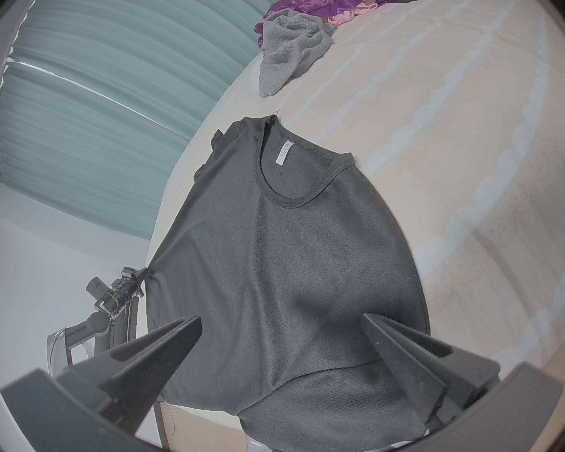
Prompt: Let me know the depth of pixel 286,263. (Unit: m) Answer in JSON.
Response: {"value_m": 0.152}

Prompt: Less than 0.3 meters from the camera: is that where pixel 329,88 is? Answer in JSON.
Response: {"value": true}

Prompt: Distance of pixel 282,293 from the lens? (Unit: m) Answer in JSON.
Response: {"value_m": 0.143}

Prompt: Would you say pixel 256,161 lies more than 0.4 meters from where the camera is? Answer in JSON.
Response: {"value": false}

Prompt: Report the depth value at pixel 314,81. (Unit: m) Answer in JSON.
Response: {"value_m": 0.228}

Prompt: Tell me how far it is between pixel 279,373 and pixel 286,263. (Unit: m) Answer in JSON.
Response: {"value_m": 0.091}

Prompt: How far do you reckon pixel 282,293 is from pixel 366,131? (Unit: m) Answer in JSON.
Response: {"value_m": 0.163}

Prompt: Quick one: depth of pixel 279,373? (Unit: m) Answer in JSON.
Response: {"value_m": 0.110}

